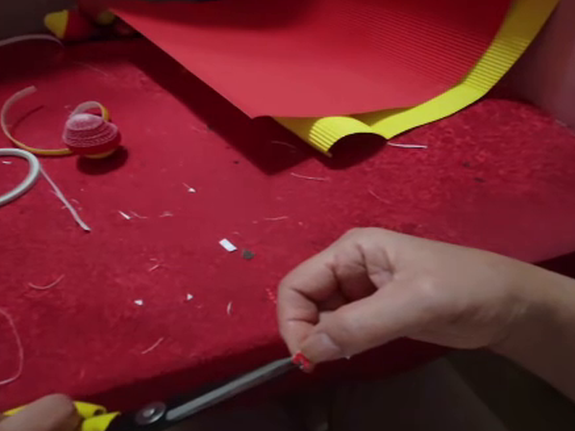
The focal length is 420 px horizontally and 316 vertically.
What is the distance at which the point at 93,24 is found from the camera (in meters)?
0.470

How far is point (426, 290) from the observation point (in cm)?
15.3

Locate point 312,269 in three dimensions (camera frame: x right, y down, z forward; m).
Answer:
(0.010, 0.031, 0.182)

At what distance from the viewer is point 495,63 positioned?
343 millimetres

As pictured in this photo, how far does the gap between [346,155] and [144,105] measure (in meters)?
0.206

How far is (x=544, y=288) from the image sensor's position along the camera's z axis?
0.557 ft

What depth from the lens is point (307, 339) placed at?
16.7cm

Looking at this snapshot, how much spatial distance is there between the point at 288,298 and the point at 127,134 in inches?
10.74

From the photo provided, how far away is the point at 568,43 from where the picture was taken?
30.7 cm

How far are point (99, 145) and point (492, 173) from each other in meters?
0.294

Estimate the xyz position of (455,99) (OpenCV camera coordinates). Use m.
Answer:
(0.138, -0.128, 0.354)

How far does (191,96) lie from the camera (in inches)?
15.29

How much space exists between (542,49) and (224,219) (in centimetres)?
28.8

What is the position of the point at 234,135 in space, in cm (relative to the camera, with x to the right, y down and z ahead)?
(-4.6, -9.0, 34.9)

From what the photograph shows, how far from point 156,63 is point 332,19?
7.74 inches

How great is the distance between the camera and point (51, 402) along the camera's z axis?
151 mm

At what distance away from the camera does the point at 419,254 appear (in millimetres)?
170
